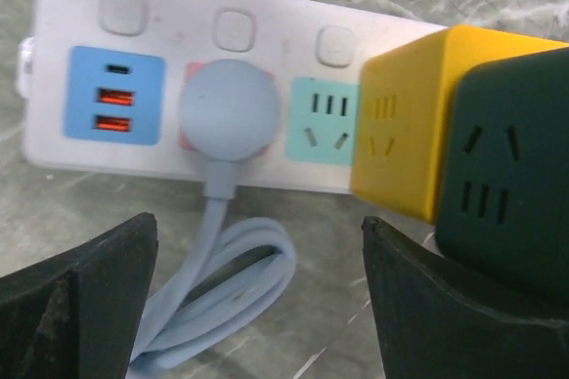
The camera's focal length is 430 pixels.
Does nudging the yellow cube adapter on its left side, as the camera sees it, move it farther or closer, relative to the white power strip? Farther.
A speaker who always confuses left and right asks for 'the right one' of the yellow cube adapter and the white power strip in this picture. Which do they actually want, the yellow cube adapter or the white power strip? The white power strip.
